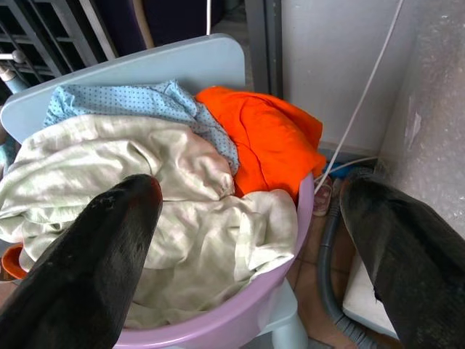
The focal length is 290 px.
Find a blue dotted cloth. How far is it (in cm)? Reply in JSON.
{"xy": [124, 102], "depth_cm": 40.2}
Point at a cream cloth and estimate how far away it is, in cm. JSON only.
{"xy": [174, 163], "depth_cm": 34.8}
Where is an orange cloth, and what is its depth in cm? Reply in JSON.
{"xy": [269, 139], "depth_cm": 36.0}
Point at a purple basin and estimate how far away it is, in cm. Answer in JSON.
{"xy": [240, 320], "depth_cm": 24.2}
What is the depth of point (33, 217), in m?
0.29
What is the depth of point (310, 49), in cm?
81.5
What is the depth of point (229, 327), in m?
0.24
